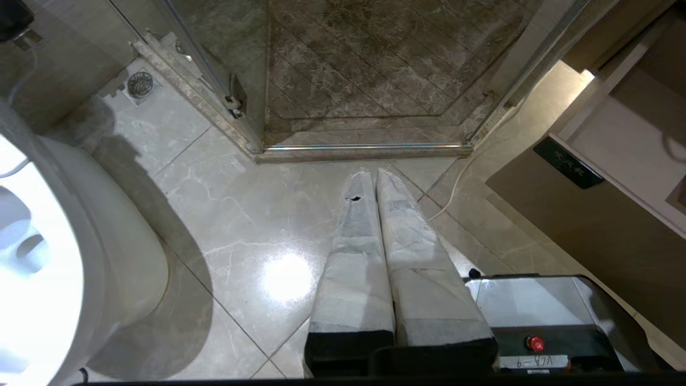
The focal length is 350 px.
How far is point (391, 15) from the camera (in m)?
1.07
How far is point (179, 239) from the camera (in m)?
0.93
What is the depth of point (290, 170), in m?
0.97
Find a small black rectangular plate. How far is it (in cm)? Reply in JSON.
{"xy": [549, 149], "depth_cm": 51.9}
